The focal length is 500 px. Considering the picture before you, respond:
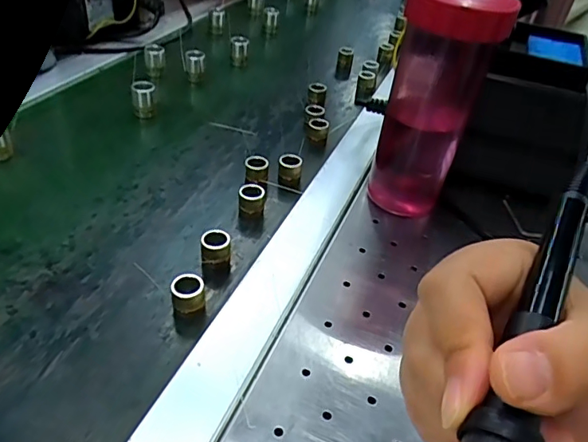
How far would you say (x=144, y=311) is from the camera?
317 millimetres

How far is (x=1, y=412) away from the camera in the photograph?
258 mm

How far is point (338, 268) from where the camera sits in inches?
13.98

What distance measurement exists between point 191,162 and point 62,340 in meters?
0.210

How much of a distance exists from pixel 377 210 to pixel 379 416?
185 mm

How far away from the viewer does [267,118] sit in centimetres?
55.6

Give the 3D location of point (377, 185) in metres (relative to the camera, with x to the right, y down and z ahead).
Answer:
(0.072, -0.031, 0.433)

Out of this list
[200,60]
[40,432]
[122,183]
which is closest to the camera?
[40,432]

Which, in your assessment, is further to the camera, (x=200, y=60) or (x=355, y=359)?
(x=200, y=60)

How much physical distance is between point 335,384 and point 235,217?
0.167 m

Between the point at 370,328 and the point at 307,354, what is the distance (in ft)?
0.156

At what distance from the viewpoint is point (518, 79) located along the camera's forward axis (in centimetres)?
41.8

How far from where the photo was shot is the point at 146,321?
311 mm

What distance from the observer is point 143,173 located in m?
0.441

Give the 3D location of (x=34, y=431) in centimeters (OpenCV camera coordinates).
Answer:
(-13.0, 10.5, 25.2)

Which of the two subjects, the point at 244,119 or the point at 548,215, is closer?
the point at 548,215

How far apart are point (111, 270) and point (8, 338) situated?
0.074m

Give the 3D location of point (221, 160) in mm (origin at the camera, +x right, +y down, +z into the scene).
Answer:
(-68, -56, 469)

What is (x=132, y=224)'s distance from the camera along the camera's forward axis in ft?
1.253

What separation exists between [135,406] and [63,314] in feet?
0.276

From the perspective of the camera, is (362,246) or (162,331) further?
(362,246)

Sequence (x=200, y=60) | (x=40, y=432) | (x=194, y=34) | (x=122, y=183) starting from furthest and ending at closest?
(x=194, y=34)
(x=200, y=60)
(x=122, y=183)
(x=40, y=432)

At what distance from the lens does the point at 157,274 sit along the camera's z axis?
34.3cm
